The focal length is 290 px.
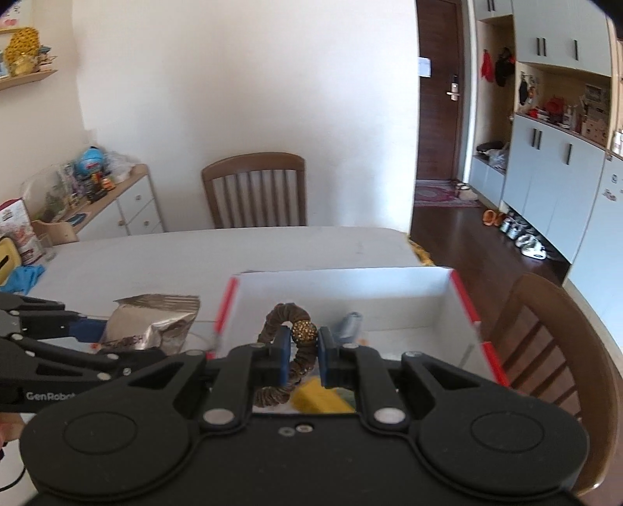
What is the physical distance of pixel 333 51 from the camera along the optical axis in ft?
3.137

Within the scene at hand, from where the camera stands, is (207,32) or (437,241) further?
(437,241)

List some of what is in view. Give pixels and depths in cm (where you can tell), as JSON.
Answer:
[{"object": "wooden chair", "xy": [255, 191], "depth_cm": 127.2}, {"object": "brown hair scrunchie", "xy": [286, 323]}]

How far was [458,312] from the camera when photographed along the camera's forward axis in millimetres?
305

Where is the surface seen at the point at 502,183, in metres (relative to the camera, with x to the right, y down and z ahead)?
(1.749, -0.728, 2.072)

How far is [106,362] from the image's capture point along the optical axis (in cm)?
12.2

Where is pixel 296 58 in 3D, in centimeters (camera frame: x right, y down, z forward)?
(-3.5, -85.4, 97.6)

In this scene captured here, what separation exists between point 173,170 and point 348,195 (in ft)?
2.829

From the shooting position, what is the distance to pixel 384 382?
2.86 inches

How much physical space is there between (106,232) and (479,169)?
119.19 inches

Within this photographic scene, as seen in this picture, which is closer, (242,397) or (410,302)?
(242,397)

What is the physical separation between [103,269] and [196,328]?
0.373 meters

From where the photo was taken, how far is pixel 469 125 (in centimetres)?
234.2

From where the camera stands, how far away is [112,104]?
1022mm

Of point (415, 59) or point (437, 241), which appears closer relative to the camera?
point (415, 59)

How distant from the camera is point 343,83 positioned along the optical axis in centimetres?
103.8

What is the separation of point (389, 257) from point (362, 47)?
0.973 meters

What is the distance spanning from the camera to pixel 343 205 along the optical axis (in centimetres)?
137.8
